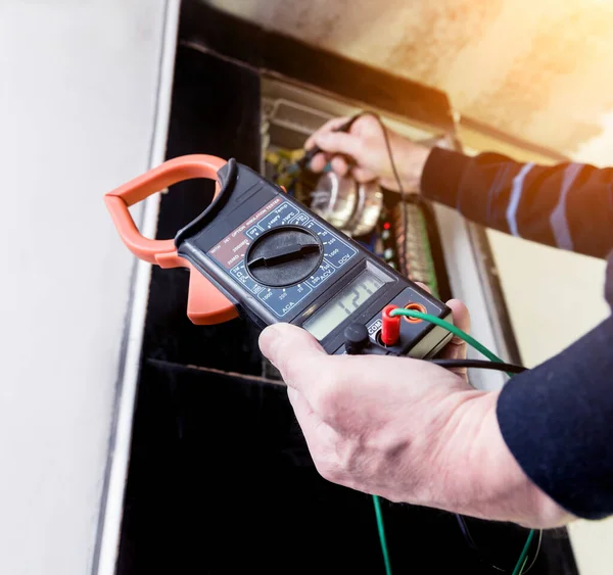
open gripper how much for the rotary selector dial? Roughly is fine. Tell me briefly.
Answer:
Around 5 cm, I'd say.
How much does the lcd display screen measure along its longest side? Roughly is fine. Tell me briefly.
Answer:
I make the lcd display screen about 5 cm.
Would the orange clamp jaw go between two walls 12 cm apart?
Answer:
Yes
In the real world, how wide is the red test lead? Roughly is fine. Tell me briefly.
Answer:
Close to 1 cm.
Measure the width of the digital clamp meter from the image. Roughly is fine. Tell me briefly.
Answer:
I'd say 8 cm.
